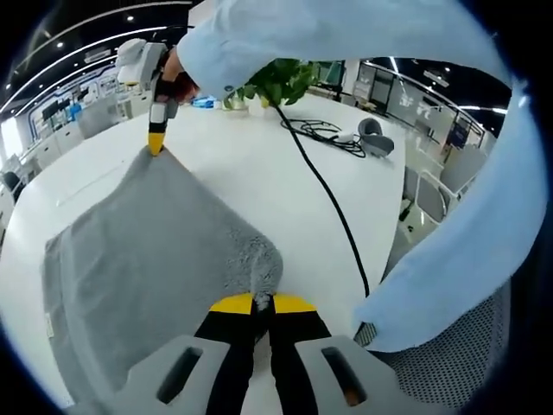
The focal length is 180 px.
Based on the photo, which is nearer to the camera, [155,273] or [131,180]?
[155,273]

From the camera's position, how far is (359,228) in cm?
27.2

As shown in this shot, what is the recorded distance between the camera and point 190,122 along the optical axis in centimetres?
57.9

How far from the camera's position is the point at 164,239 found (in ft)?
0.597

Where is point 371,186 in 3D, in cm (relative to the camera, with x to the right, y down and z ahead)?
(22.9, -5.5, 37.3)

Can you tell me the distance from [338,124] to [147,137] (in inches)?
30.69

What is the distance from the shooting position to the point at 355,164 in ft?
1.449

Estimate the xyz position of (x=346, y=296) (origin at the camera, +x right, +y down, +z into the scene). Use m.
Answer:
(0.089, 0.103, 0.188)

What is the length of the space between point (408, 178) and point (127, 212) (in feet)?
4.845

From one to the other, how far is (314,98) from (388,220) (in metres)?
1.325

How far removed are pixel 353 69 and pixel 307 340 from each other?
684.0 cm

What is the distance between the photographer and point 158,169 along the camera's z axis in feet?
0.679

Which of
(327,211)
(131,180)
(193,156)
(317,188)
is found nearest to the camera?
(131,180)

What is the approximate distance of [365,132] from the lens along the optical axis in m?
0.566

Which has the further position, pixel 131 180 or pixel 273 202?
pixel 273 202

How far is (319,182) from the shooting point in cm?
35.3

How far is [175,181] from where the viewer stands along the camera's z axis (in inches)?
7.51
